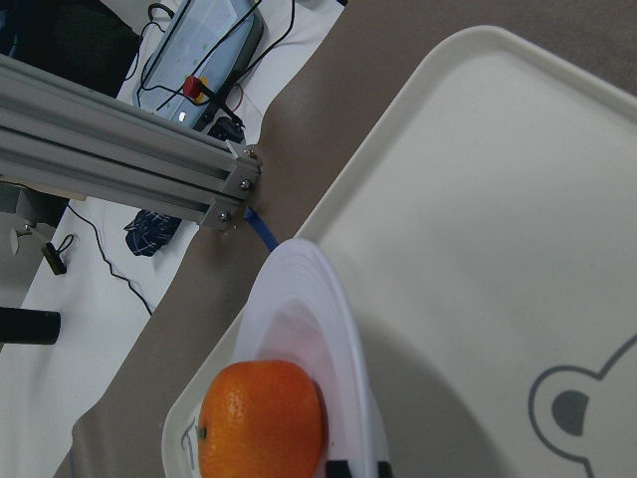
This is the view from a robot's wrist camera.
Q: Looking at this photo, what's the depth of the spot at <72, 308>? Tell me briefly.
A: Along the camera's viewing axis, the spot at <72, 308> is 962 mm out.
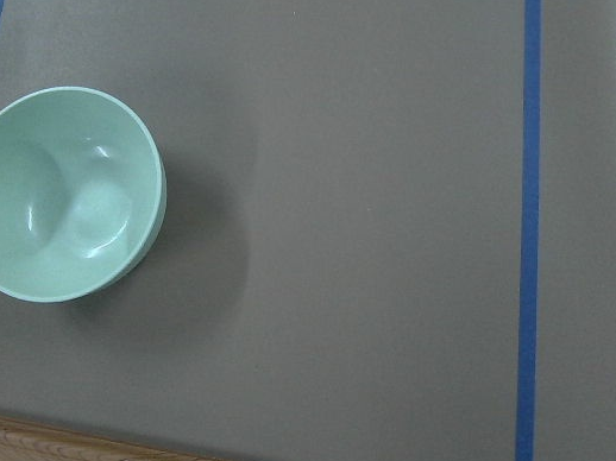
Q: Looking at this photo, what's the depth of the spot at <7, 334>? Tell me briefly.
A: Along the camera's viewing axis, the spot at <7, 334> is 374 mm out.
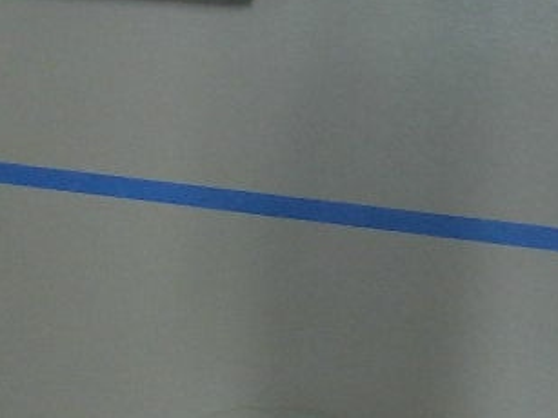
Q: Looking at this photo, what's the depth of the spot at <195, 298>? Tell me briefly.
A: Along the camera's viewing axis, the spot at <195, 298> is 393 mm out.
